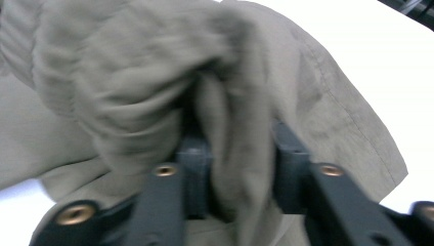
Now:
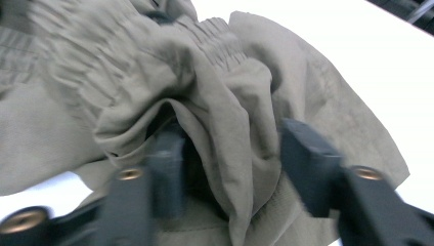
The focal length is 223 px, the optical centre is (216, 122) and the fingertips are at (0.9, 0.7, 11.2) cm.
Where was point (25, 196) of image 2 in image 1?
out of view
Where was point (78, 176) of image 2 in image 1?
[39, 184]
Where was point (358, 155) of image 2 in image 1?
[355, 154]
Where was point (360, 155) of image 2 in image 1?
[357, 154]
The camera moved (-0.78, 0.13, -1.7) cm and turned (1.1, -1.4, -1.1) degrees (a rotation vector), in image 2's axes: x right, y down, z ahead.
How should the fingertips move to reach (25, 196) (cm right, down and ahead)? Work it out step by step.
Match in image 1: out of view, so can't triangulate
Depth by eye ≈ 13.8 cm
Right of the camera ≈ -12.0 cm
Down from the camera ≈ 4.6 cm
Offset = (right, down, depth) − fingertips = (-12.0, 4.6, 13.8) − (0.9, 0.7, 11.2) = (-12.9, 3.9, 2.6) cm
Would the fingertips close on that exact spot? no
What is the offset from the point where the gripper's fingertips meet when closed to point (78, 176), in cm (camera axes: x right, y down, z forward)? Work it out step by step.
Match in image 1: (39, 184)
Lens distortion: small
With the camera's turn undone = (39, 184) rotated by (-1.1, 1.4, 1.1) degrees = (46, 184)
Disparity in x = 46 − 78 = -32 px
Pixels from centre = 46 − 216 = -170 px
Depth = (focal length × move right − pixels from centre × move ahead) / disparity = (223 × (-0.78) − (-170) × (-1.7)) / (-32) = (-173.94 − 289) / (-32) = -462.94 / (-32) = 14.5 cm
Right of the camera ≈ -9.1 cm
Down from the camera ≈ 3.6 cm
Offset = (right, down, depth) − fingertips = (-9.1, 3.6, 14.5) − (0.9, 0.7, 11.2) = (-10.0, 2.9, 3.3) cm
Would the fingertips close on that exact spot? no
